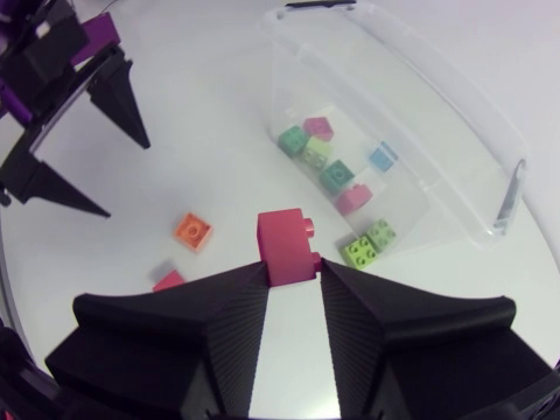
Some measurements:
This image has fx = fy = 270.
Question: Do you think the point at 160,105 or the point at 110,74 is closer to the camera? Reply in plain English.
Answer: Looks like the point at 110,74.

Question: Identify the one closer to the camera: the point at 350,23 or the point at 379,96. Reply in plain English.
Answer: Pretty sure it's the point at 350,23.

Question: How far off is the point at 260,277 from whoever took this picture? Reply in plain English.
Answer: I'd estimate 91 mm.

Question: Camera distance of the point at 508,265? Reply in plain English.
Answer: Its depth is about 337 mm.

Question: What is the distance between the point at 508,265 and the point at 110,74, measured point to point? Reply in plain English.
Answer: It comes to 610 mm.

